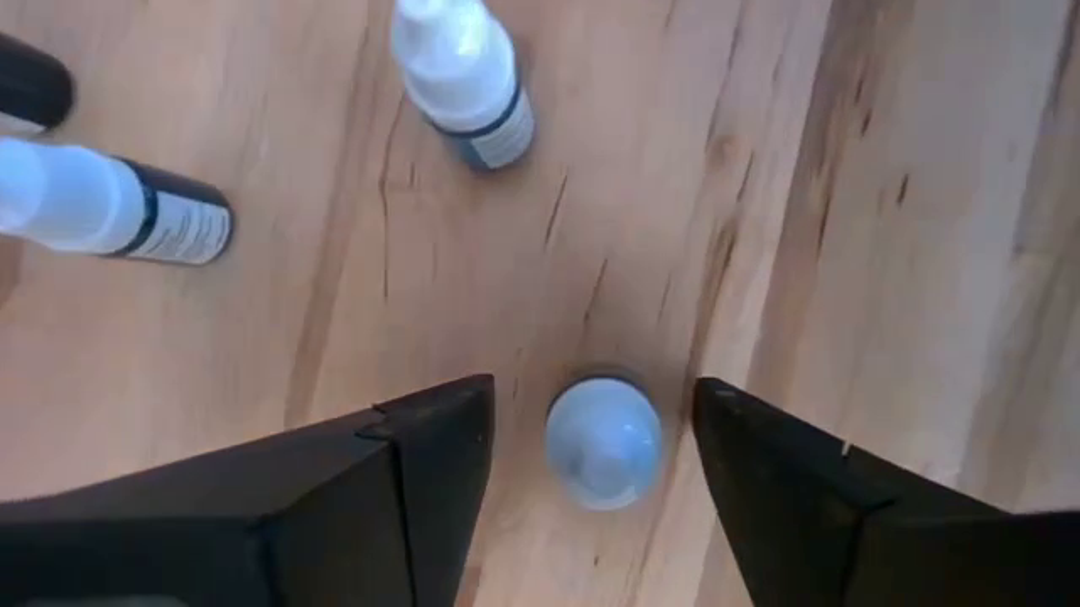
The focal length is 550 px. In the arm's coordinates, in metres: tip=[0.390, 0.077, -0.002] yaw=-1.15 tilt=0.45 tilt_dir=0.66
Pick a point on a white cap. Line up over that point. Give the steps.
White cap: pixel (604, 439)
Going straight down, the gripper lands at: (603, 401)
Offset right in the picture ≈ 0.002 m
Offset up in the picture ≈ -0.004 m
Picture right, in the arm's axes = (cos(yaw), sin(yaw)) = (cos(-1.15), sin(-1.15)) = (0.408, -0.913)
Picture up, in the arm's axes = (-sin(yaw), cos(yaw)) = (0.913, 0.408)
Move = offset right × picture right + offset up × picture up = 0.002 × (0.408, -0.913) + (-0.004) × (0.913, 0.408) = (-0.003, -0.003) m
Target = tip + move = (0.390, 0.077) + (-0.003, -0.003) = (0.387, 0.074) m
Length of the move = √((-0.003)² + (-0.003)²) = 0.004 m
Lined up already (within 0.02 m)? 0.004 < 0.02, so yes
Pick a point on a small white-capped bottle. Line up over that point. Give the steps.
Small white-capped bottle: pixel (451, 42)
Going straight down, the gripper lands at: (603, 401)
Offset right in the picture ≈ -0.019 m
Offset up in the picture ≈ 0.051 m
Picture right, in the arm's axes = (cos(yaw), sin(yaw)) = (cos(-1.15), sin(-1.15)) = (0.408, -0.913)
Picture up, in the arm's axes = (-sin(yaw), cos(yaw)) = (0.913, 0.408)
Move = offset right × picture right + offset up × picture up = -0.019 × (0.408, -0.913) + 0.051 × (0.913, 0.408) = (0.039, 0.038) m
Target = tip + move = (0.390, 0.077) + (0.039, 0.038) = (0.429, 0.115) m
Length of the move = √(0.039² + 0.038²) = 0.054 m
Lined up already (within 0.02 m)? 0.054 ≥ 0.02, so no
